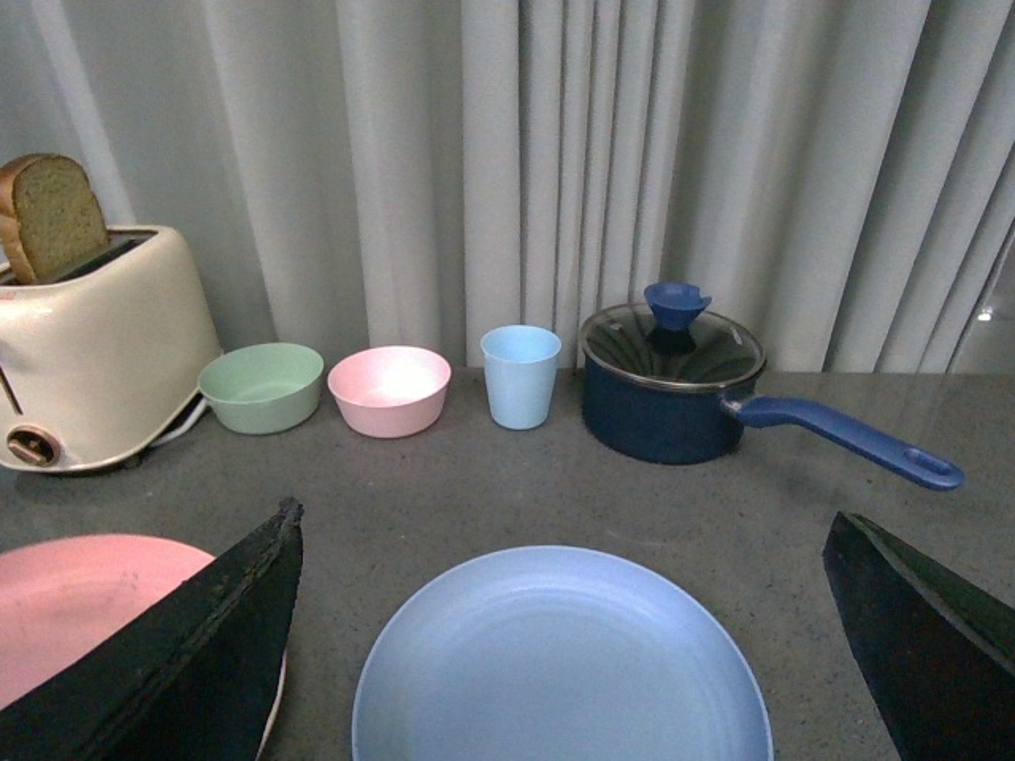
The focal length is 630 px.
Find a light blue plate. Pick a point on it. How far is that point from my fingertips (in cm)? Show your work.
Where the fingertips would meet: pixel (557, 530), depth ≈ 10.0 cm
Light blue plate: pixel (562, 653), depth ≈ 39.1 cm
Ahead = object depth - fingertip depth = 39.1 - 10.0 = 29.1 cm
Right of the fingertips ≈ 2.6 cm
Down from the fingertips ≈ 14.3 cm
Total distance = √(ahead² + right² + down²) = √(29.1² + 2.6² + 14.3²) = 32.5 cm
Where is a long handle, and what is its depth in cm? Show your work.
Pixel: (914, 463)
Edge pixels: (735, 398), (963, 476)
Apparent size = √((963 - 735)² + (476 - 398)²) = 241 px
Physical size ≈ 16.9 cm
Distance from the camera = focal length × physical size / apparent size = 630 × 16.9 / 241 = 44.2 cm
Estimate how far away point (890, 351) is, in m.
0.71
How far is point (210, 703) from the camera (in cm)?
7.4
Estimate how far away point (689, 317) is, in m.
0.55
